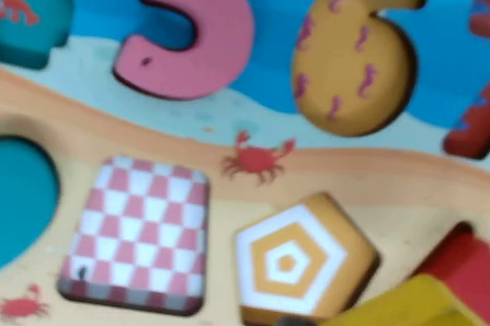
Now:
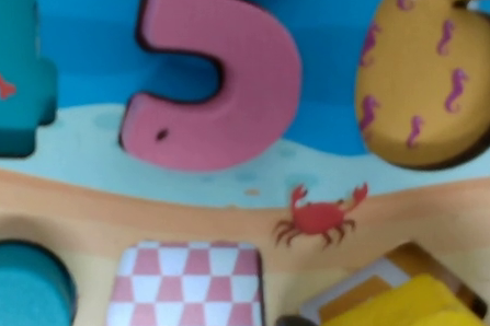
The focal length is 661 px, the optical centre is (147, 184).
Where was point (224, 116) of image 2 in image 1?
[194, 58]
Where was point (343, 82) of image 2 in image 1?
[284, 53]
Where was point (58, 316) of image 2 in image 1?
[45, 197]
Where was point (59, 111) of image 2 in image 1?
[71, 37]
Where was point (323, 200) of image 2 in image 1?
[261, 146]
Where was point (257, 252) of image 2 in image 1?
[206, 180]
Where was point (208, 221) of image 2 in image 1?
[171, 148]
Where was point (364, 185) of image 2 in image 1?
[293, 139]
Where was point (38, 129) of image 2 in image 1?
[53, 49]
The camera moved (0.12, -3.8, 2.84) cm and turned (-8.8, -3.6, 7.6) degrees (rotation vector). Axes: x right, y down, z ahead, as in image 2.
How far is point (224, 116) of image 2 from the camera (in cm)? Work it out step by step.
In image 1: (194, 58)
Lens distortion: small
Corrected for the turn = (194, 58) rotated by (8.8, 3.6, -7.6) degrees = (214, -60)
Parallax in y = -60 − 116 = -176 px
Pixels from centre = -60 − 184 = -244 px
Depth = (focal length × move down − pixels from centre × move ahead) / parallax = (661 × (-3.8) − (-244) × 2.84) / (-176) = (-2511.8 − (-692.96)) / (-176) = -1818.84 / (-176) = 10.3 cm
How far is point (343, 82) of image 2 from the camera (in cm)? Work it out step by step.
In image 1: (284, 53)
Lens distortion: small
Corrected for the turn = (284, 53) rotated by (8.8, 3.6, -7.6) degrees = (309, -81)
Parallax in y = -81 − 82 = -163 px
Pixels from centre = -81 − 184 = -265 px
Depth = (focal length × move down − pixels from centre × move ahead) / parallax = (661 × (-3.8) − (-265) × 2.84) / (-163) = (-2511.8 − (-752.6)) / (-163) = -1759.2 / (-163) = 10.8 cm
